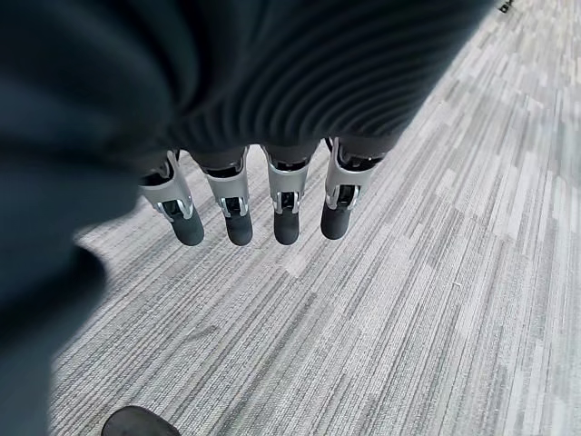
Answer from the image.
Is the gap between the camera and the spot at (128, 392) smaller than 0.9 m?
yes
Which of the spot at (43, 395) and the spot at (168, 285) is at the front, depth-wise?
spot at (43, 395)
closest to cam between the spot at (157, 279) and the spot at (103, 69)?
spot at (103, 69)
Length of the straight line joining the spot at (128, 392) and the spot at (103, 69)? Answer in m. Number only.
0.513
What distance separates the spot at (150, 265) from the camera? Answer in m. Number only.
0.500
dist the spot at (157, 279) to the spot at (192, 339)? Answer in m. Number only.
0.118
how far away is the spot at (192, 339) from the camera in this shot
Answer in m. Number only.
0.475
